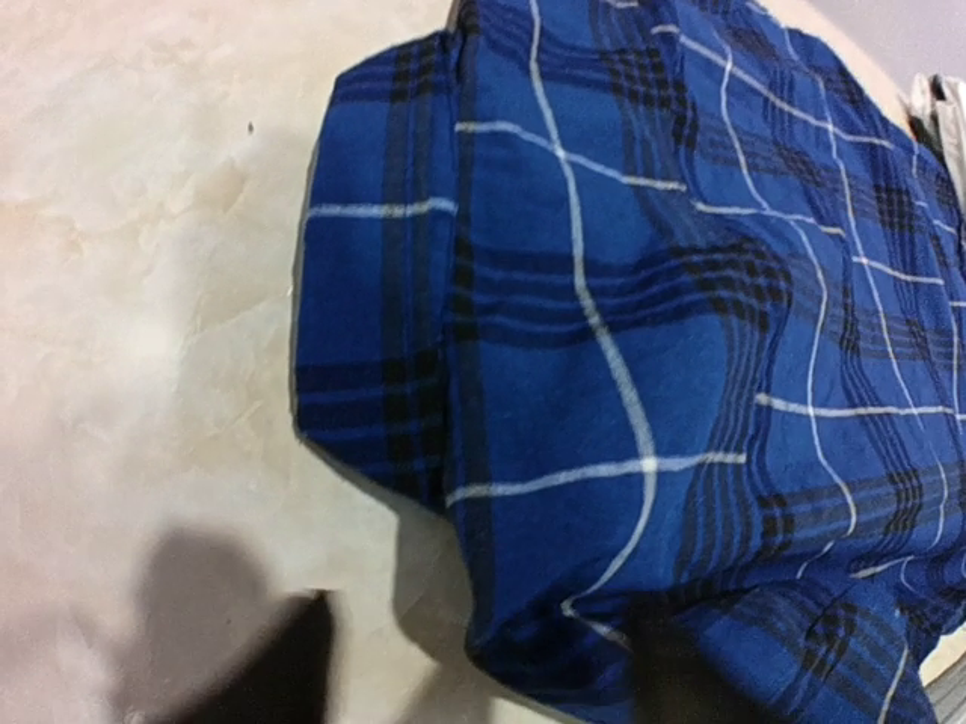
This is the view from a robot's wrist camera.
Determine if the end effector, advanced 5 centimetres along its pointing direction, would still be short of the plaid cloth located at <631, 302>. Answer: yes
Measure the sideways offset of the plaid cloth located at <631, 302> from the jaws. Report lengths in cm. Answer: right 4.6
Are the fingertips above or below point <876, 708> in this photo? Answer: above
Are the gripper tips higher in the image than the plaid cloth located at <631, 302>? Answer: no
